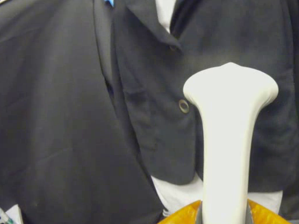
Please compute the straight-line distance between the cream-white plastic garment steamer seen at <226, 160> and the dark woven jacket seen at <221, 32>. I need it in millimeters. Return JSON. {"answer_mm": 237}
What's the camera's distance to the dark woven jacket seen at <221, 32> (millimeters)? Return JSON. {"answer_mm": 255}
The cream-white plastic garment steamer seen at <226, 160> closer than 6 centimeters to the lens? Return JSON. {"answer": false}
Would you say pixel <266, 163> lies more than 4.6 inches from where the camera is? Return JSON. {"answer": true}
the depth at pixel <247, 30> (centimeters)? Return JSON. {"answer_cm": 22.9}
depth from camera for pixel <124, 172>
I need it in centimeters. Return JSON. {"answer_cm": 115.2}
